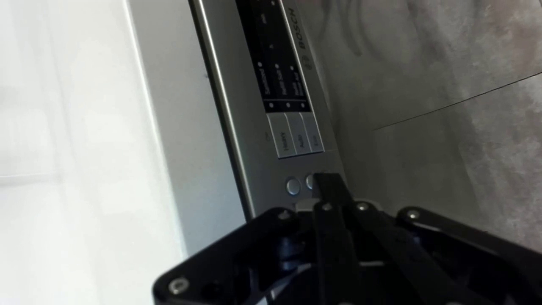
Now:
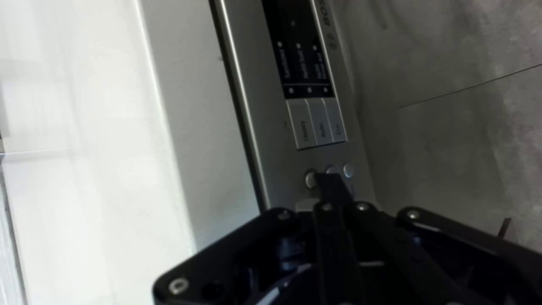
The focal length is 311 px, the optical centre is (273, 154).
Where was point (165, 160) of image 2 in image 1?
[156, 165]
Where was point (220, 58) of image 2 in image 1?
[206, 76]
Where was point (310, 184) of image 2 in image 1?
[292, 191]
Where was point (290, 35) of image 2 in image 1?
[269, 56]
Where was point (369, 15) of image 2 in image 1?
[345, 43]
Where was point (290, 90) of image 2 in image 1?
[270, 104]
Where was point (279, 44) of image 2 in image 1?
[259, 64]
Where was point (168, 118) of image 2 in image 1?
[159, 127]
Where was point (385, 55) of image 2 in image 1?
[361, 80]
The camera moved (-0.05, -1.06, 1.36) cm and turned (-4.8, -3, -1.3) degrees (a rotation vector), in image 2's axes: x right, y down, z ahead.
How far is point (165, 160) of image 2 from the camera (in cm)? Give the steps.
Match in image 1: (156, 165)
Lens distortion: small
With the camera's turn undone = (156, 165) rotated by (4.8, 3, 1.3) degrees = (174, 137)
Parallax in y = 137 − 160 = -23 px
Pixels from centre = 137 − 154 = -17 px
Depth = (focal length × move down − pixels from centre × move ahead) ÷ parallax = (311 × (-1.06) − (-17) × 1.36) ÷ (-23) = (-329.66 − (-23.12)) ÷ (-23) = -306.54 ÷ (-23) = 13.3 cm
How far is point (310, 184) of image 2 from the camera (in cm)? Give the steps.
Match in image 1: (292, 191)
Lens distortion: small
With the camera's turn undone = (292, 191) rotated by (4.8, 3, 1.3) degrees = (308, 165)
Parallax in y = 165 − 184 = -19 px
Pixels from centre = 165 − 154 = 11 px
Depth = (focal length × move down − pixels from centre × move ahead) ÷ parallax = (311 × (-1.06) − 11 × 1.36) ÷ (-19) = (-329.66 − 14.96) ÷ (-19) = -344.62 ÷ (-19) = 18.1 cm
